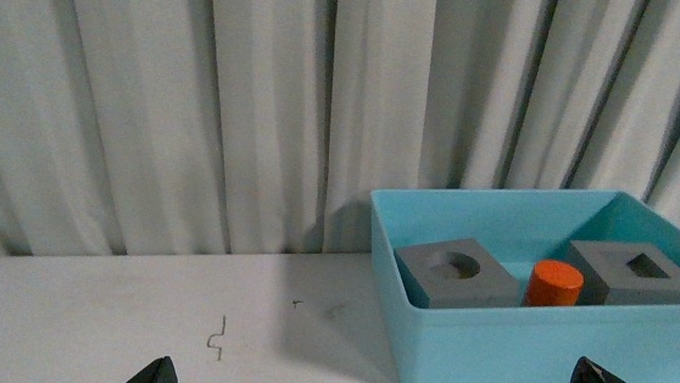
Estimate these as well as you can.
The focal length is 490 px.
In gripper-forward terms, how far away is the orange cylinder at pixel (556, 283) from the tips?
Approx. 11.2 in
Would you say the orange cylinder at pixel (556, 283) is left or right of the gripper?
Right
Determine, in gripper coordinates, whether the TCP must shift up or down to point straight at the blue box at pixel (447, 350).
Down
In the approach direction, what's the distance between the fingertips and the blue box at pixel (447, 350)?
Approx. 9.0 in
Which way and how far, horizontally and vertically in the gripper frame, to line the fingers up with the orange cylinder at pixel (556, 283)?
Right 8.0 in / down 6.4 in
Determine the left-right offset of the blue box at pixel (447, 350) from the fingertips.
Right 3.8 in
